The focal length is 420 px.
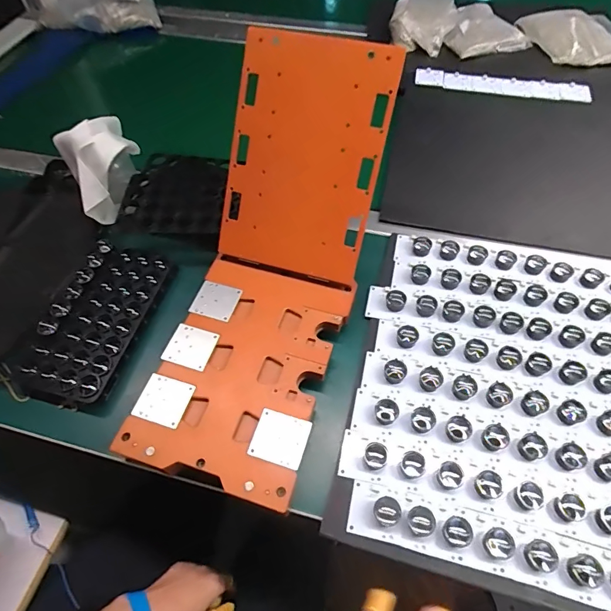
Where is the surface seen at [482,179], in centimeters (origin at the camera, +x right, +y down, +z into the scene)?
(27.7, -19.7, 65.3)

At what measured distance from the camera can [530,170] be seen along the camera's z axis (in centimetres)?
64.0

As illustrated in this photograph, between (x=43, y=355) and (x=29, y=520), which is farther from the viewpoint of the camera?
(x=29, y=520)

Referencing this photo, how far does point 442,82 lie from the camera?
722 mm

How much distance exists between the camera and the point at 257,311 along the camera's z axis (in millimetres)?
460

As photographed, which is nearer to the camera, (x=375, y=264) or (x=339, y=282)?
(x=339, y=282)

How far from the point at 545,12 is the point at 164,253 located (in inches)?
33.42

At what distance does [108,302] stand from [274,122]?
0.896 feet

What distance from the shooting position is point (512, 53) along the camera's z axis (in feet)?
2.513

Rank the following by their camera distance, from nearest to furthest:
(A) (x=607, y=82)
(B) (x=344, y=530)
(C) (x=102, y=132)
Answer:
(B) (x=344, y=530) → (C) (x=102, y=132) → (A) (x=607, y=82)

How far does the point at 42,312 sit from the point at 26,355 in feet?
0.157

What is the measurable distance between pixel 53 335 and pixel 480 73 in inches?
30.69

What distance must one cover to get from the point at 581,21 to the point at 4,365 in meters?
1.084

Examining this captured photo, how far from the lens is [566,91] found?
697mm

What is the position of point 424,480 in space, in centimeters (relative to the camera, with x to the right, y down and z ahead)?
(10.9, 16.1, 38.2)

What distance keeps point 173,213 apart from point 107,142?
111 mm

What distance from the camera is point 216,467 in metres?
0.370

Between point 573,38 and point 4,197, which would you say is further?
point 573,38

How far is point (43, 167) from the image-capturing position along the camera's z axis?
2.076ft

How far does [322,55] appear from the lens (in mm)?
409

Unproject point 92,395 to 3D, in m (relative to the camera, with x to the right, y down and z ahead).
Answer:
(-0.216, 0.091, 0.423)

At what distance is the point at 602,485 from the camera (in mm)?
379

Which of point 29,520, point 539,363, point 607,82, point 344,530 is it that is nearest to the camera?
point 344,530
